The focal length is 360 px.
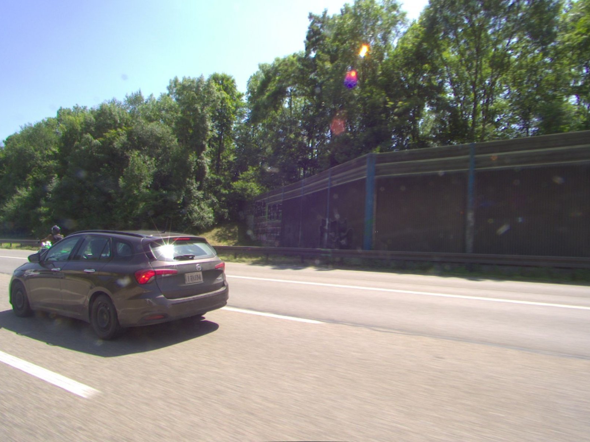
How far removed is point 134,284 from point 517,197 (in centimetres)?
1293

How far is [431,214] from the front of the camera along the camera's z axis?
14.5m

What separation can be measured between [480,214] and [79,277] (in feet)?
42.7

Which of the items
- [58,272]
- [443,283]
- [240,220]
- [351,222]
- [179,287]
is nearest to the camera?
[179,287]

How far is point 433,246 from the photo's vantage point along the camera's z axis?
1436cm

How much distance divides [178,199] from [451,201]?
25.8 metres

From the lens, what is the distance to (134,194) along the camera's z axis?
114 feet

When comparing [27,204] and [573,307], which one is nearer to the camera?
[573,307]

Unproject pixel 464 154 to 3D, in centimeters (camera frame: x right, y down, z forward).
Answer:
(662, -250, 1399)

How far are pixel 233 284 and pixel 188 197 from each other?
3225 cm

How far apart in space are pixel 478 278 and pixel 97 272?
1101cm

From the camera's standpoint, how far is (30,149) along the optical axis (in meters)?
52.4

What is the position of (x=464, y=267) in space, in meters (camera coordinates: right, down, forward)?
(6.27, 1.67, 13.16)

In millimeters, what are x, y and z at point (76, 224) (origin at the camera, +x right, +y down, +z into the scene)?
(-23599, 343, 39901)

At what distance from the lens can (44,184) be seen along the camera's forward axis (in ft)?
157

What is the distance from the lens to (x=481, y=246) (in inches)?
528

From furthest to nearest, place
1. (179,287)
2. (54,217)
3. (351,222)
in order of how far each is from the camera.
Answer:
(54,217) > (351,222) > (179,287)

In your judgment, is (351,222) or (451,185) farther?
(351,222)

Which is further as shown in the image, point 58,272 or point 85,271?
point 58,272

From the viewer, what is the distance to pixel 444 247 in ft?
46.4

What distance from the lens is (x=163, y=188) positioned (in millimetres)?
38397

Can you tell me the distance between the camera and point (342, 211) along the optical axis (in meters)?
18.2

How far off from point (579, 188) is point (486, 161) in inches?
120
